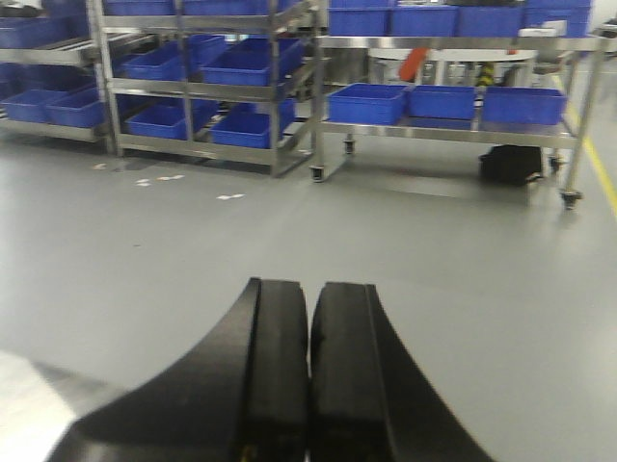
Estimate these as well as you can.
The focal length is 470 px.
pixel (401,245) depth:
213.6 cm
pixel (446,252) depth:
207.6 cm
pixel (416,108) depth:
294.5 cm
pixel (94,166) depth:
319.0 cm
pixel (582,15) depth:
238.3 cm
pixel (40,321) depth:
164.4 cm
